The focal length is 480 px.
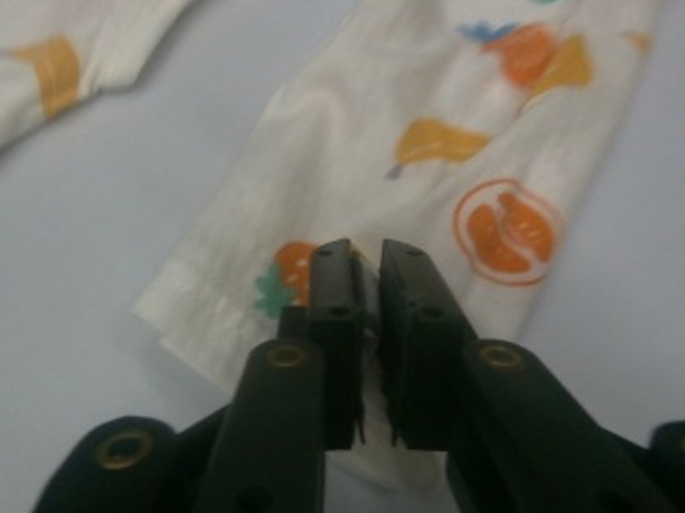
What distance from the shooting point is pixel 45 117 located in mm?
142

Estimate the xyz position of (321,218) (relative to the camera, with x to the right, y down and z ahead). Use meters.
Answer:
(-0.005, -0.009, 0.116)

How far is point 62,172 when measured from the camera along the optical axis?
136mm

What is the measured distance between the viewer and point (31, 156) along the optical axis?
0.138m

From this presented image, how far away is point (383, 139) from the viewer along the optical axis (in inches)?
5.19

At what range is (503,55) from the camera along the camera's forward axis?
151mm

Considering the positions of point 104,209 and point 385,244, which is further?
point 104,209

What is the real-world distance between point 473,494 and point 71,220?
4.78 inches

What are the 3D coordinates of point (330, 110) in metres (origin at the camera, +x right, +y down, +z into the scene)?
(-0.004, -0.041, 0.135)

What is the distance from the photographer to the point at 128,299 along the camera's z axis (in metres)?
0.120

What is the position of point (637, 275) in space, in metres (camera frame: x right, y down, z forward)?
(0.077, 0.005, 0.128)

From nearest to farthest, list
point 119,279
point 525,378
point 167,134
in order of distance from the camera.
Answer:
point 525,378 < point 119,279 < point 167,134

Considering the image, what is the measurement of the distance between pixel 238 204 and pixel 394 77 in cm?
6.6

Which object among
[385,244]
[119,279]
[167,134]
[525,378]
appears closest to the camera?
[525,378]

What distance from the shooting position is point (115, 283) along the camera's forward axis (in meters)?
0.122

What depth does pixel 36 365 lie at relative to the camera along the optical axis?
0.112 meters

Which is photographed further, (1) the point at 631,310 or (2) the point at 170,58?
(2) the point at 170,58

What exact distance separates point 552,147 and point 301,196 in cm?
7.6

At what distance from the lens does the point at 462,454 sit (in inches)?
2.74

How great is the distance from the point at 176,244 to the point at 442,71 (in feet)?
0.311

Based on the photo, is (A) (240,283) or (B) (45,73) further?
(B) (45,73)

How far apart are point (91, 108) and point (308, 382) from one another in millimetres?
128

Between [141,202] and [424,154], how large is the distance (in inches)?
3.14
